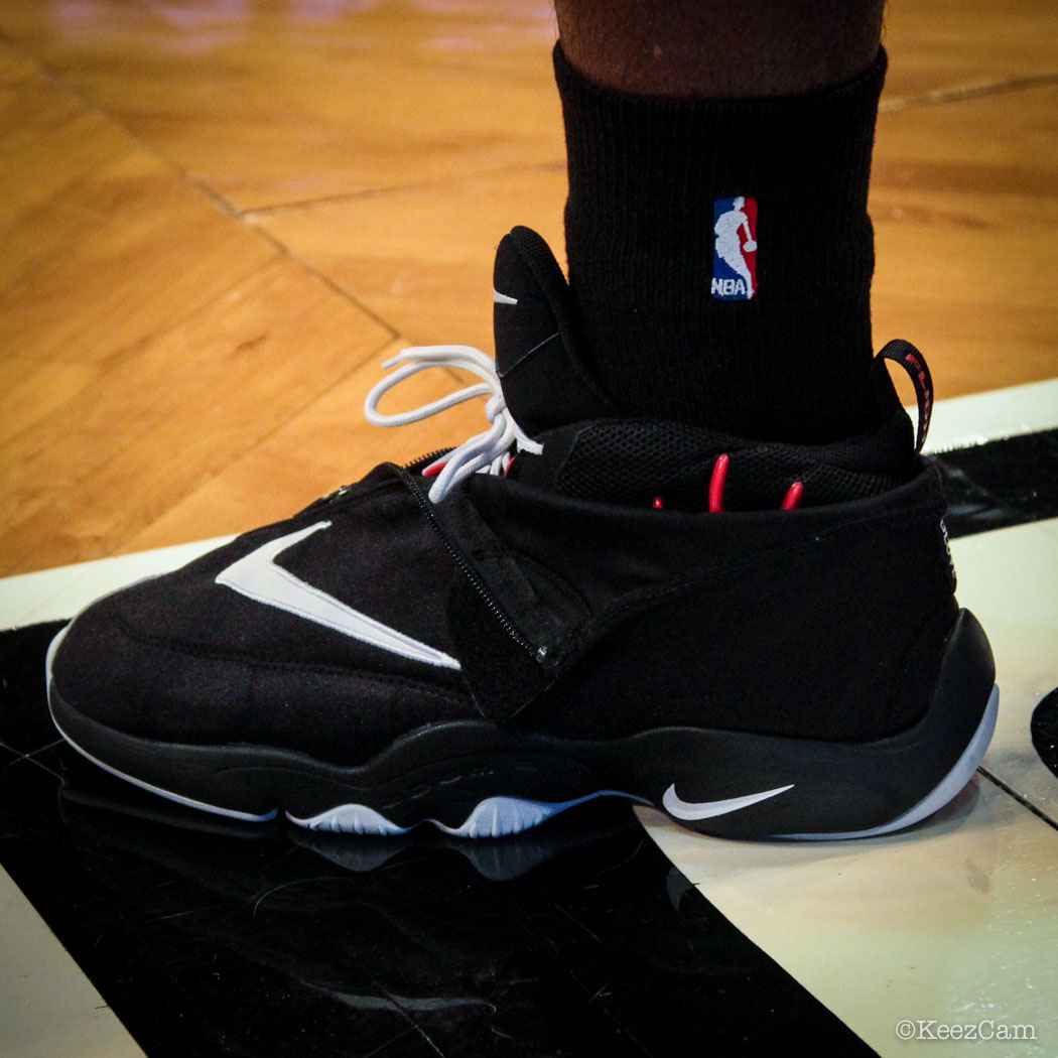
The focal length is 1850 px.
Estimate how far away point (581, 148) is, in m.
0.611
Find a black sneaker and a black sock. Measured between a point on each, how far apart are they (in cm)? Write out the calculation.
Black sneaker: pixel (562, 622), depth ≈ 63.7 cm
Black sock: pixel (706, 274), depth ≈ 60.4 cm
Offset in the image plane ≈ 12.4 cm
Depth offset = 63.7 - 60.4 = 3.3 cm
Distance = sqrt(offset in the image plane^2 + depth offset^2) = sqrt(12.4^2 + 3.3^2) = 12.8 cm
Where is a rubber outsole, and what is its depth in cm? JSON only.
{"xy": [586, 769], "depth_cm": 66.1}
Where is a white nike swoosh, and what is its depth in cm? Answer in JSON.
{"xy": [318, 602], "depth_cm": 67.2}
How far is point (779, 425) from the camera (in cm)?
62.7
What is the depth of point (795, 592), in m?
0.619
